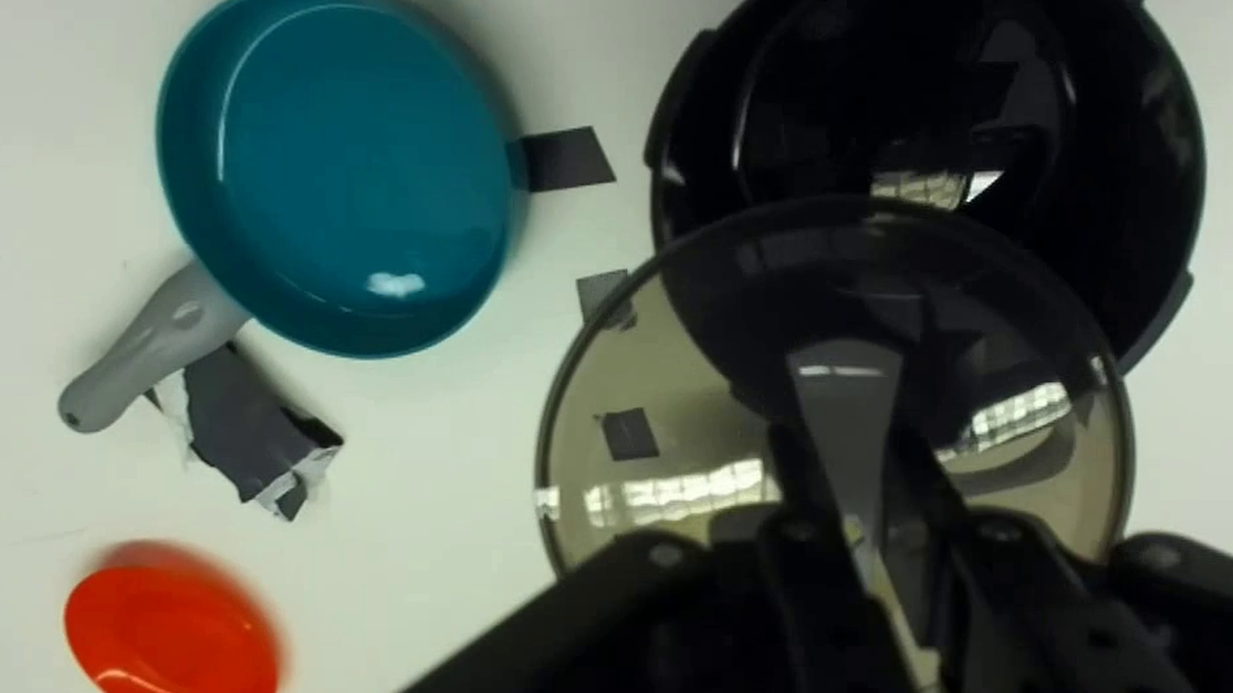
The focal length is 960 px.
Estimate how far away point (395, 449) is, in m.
0.357
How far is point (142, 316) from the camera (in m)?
0.325
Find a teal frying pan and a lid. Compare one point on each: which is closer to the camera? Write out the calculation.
Teal frying pan: at (342, 176), depth ≈ 30.6 cm
Lid: at (168, 633), depth ≈ 41.9 cm
Depths: 30.6 < 41.9
Closer to the camera: teal frying pan
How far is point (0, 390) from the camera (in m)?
0.379
